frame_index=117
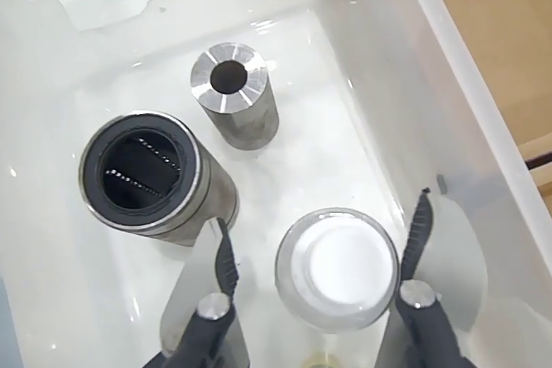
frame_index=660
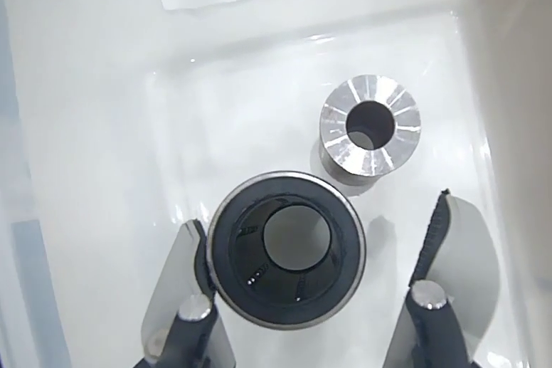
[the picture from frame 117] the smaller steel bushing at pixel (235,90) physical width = 4 cm
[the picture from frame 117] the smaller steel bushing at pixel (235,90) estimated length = 6 cm
